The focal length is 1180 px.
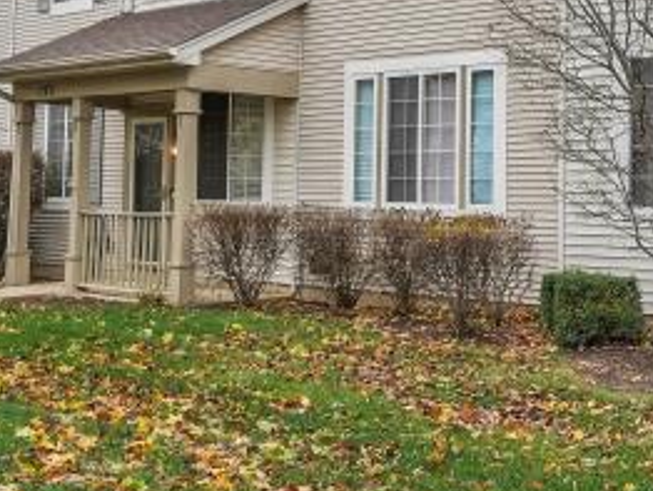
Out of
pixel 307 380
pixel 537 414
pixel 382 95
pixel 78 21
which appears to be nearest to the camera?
pixel 537 414

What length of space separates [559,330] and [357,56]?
5.65 metres

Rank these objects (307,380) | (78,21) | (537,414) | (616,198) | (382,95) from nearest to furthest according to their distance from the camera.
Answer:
(537,414), (307,380), (616,198), (382,95), (78,21)

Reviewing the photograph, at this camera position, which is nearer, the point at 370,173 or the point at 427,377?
the point at 427,377

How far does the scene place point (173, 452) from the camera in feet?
23.9

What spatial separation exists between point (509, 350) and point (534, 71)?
375 centimetres

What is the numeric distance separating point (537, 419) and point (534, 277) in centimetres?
560

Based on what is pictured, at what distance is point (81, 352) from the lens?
1121 centimetres

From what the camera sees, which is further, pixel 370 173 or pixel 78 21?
pixel 78 21

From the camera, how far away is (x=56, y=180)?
20.8m

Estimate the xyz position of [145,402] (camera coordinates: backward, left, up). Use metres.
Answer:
(-8.91, 1.26, -1.10)

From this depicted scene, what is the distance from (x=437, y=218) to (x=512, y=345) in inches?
89.8

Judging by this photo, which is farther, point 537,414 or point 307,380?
point 307,380

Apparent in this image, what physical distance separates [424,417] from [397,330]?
455cm

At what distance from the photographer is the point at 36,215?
20728 mm

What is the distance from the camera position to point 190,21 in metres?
16.7

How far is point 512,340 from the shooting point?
467 inches

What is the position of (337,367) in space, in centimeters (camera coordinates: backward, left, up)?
(-1018, -11, -102)

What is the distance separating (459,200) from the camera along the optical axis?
14160 mm

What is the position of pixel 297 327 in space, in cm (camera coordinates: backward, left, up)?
(-1276, 28, -85)

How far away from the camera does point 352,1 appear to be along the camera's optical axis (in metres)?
15.7

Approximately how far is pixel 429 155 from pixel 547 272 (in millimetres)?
2430

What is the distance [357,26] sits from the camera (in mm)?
15591
